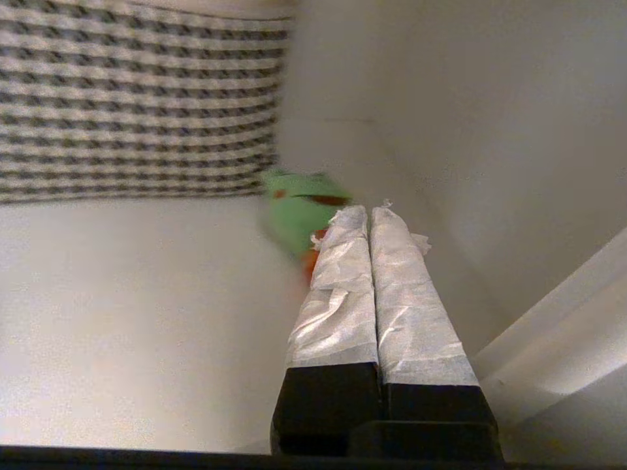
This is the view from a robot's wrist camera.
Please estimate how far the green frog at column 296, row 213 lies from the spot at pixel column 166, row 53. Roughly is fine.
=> 0.22 m
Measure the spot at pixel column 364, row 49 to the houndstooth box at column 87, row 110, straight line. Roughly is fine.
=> 0.42 m
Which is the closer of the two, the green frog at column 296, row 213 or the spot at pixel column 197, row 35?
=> the spot at pixel column 197, row 35
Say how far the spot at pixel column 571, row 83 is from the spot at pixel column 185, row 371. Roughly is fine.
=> 0.51 m
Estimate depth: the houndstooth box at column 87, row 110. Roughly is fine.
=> 0.44 m
